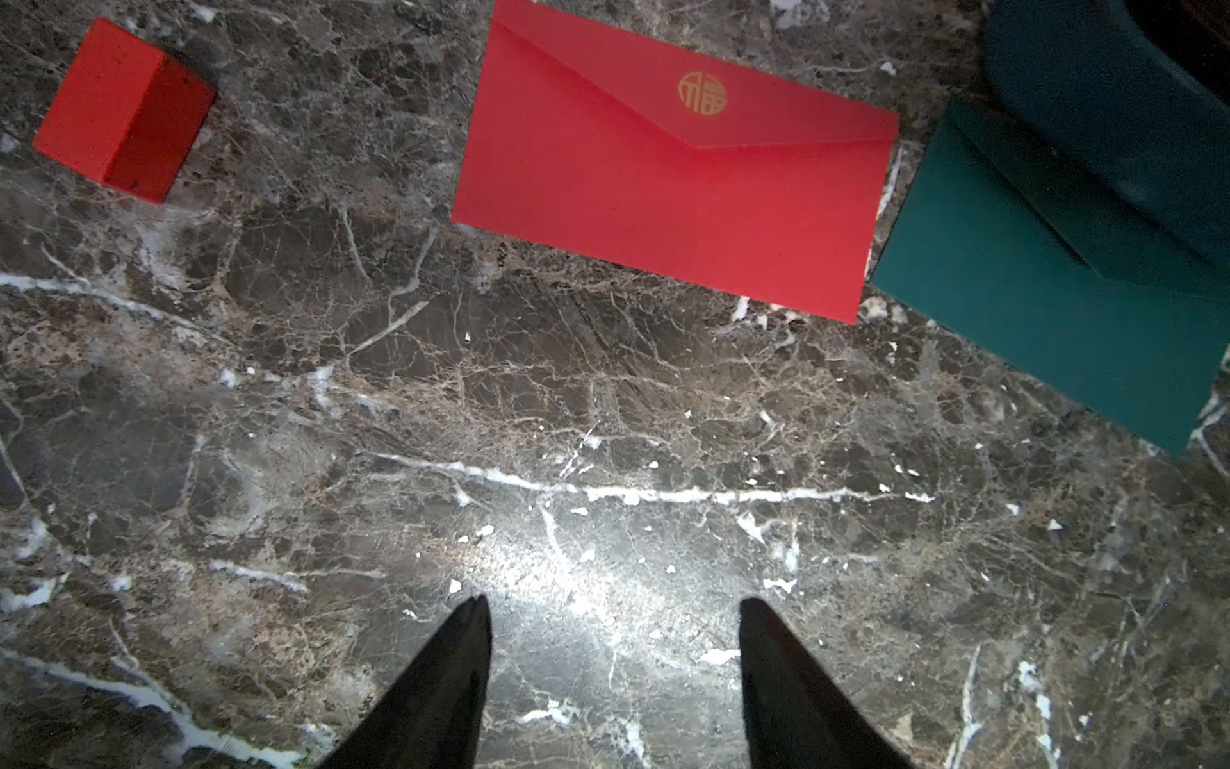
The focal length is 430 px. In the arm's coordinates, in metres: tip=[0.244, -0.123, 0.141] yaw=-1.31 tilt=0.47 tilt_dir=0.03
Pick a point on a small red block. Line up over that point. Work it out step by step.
Small red block: at (125, 116)
Spot straight below the gripper: (575, 474)
Gap right in the image ≈ -0.187 m
Gap up in the image ≈ 0.150 m
Image right, in the arm's axes = (cos(yaw), sin(yaw)) = (cos(-1.31), sin(-1.31)) = (0.258, -0.966)
Image up, in the arm's axes = (-sin(yaw), cos(yaw)) = (0.966, 0.258)
Move = gap right · image right + gap up · image up = -0.187 · (0.258, -0.966) + 0.150 · (0.966, 0.258) = (0.097, 0.219) m
Target = tip + move = (0.244, -0.123) + (0.097, 0.219) = (0.341, 0.096) m
Length of the move = √(0.097² + 0.219²) = 0.240 m
Lined up already (within 0.02 m)? 0.240 ≥ 0.02, so no
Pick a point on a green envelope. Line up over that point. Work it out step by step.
Green envelope: at (1031, 263)
Spot straight below the gripper: (575, 474)
Gap right in the image ≈ 0.260 m
Gap up in the image ≈ 0.106 m
Image right, in the arm's axes = (cos(yaw), sin(yaw)) = (cos(-1.31), sin(-1.31)) = (0.258, -0.966)
Image up, in the arm's axes = (-sin(yaw), cos(yaw)) = (0.966, 0.258)
Move = gap right · image right + gap up · image up = 0.260 · (0.258, -0.966) + 0.106 · (0.966, 0.258) = (0.169, -0.224) m
Target = tip + move = (0.244, -0.123) + (0.169, -0.224) = (0.413, -0.347) m
Length of the move = √(0.169² + (-0.224)²) = 0.281 m
Lined up already (within 0.02 m)? 0.281 ≥ 0.02, so no
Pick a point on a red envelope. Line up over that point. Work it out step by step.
Red envelope: at (655, 158)
Spot straight below the gripper: (575, 474)
Gap right in the image ≈ 0.043 m
Gap up in the image ≈ 0.154 m
Image right, in the arm's axes = (cos(yaw), sin(yaw)) = (cos(-1.31), sin(-1.31)) = (0.258, -0.966)
Image up, in the arm's axes = (-sin(yaw), cos(yaw)) = (0.966, 0.258)
Move = gap right · image right + gap up · image up = 0.043 · (0.258, -0.966) + 0.154 · (0.966, 0.258) = (0.160, -0.002) m
Target = tip + move = (0.244, -0.123) + (0.160, -0.002) = (0.404, -0.125) m
Length of the move = √(0.160² + (-0.002)²) = 0.160 m
Lined up already (within 0.02 m)? 0.160 ≥ 0.02, so no
